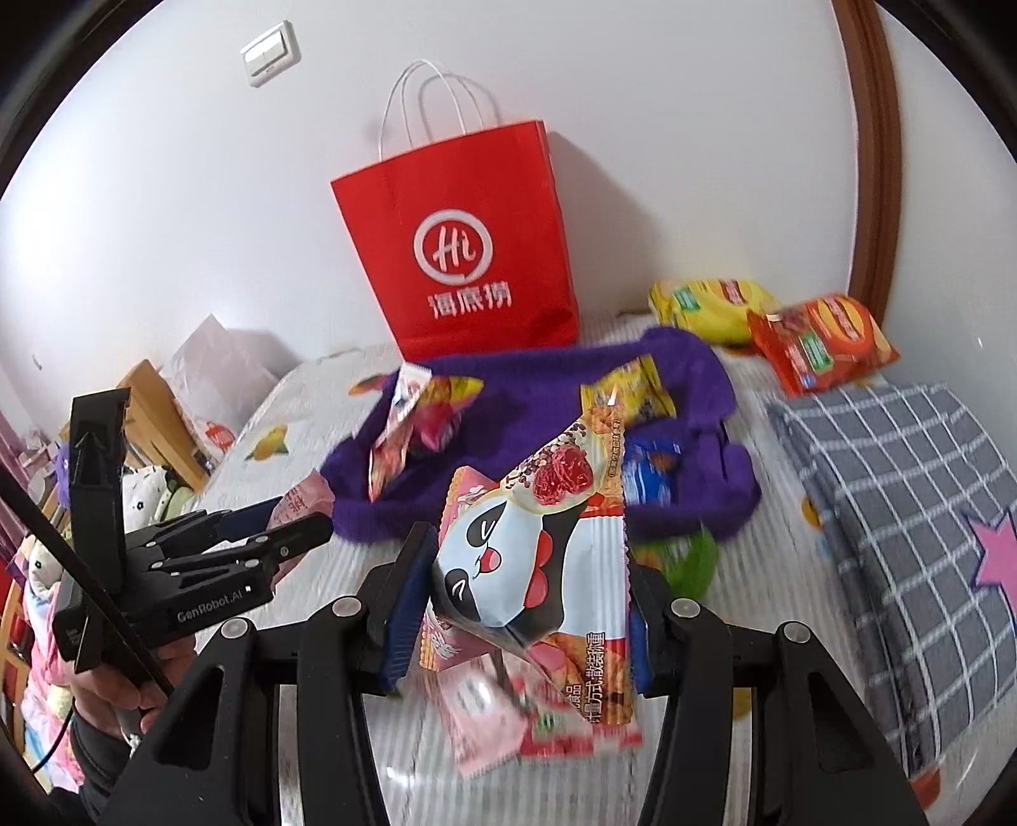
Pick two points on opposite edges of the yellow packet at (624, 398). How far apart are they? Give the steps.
Physical size ≈ 5.1 cm
Edges: (612, 371), (637, 425)
Size in pixels = sqrt((637 - 612)^2 + (425 - 371)^2) = 60 px
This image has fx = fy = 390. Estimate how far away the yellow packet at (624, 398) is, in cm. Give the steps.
Depth = focal length * physical size / size in pixels = 390 * 5.1 / 60 = 33.1 cm
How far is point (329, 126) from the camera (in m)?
0.352
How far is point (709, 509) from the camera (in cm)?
22.2
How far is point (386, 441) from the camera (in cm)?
30.6
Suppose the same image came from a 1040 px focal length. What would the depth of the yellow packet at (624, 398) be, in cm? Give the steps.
Depth = focal length * physical size / size in pixels = 1040 * 5.1 / 60 = 88.4 cm
